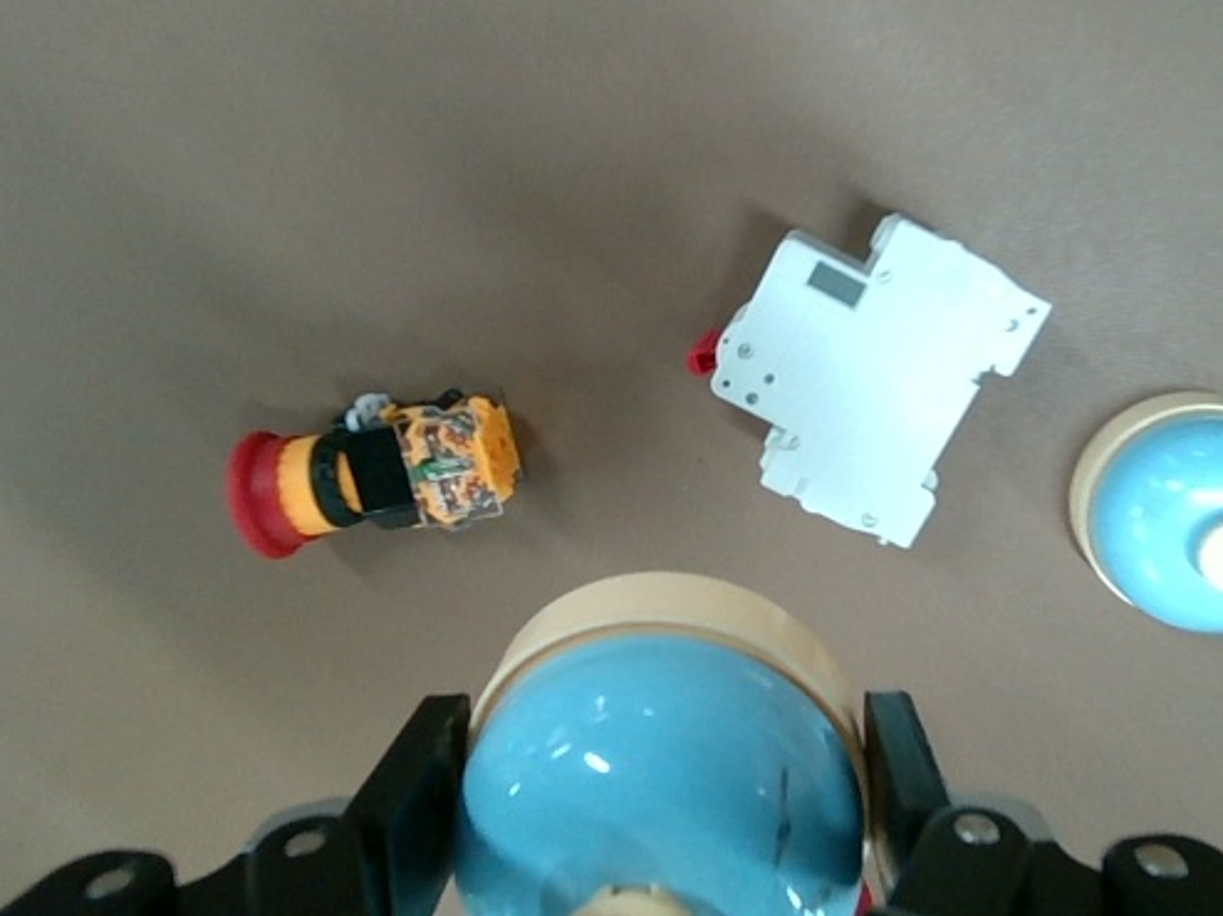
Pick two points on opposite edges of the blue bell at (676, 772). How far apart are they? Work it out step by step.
Actual span ~ 5.5 cm
Edge pixels: (464, 772), (865, 772)
Span in pixels = 865 - 464 = 401 px
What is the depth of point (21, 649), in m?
0.331
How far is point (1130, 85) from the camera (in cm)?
25.1
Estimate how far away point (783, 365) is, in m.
0.243
